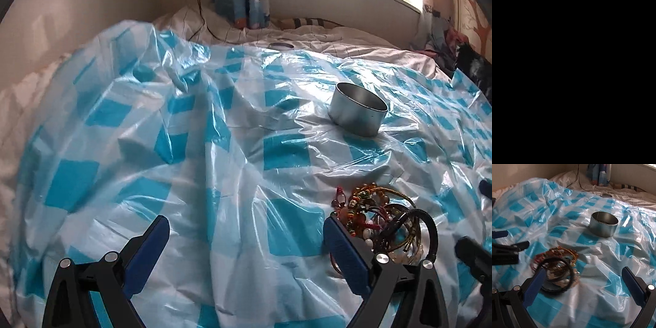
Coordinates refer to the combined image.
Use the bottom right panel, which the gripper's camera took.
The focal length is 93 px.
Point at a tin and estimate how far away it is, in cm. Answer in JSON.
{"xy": [604, 226], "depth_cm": 27.4}
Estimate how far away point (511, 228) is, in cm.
27.1
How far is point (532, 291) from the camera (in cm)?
6.8
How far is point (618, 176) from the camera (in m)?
0.83
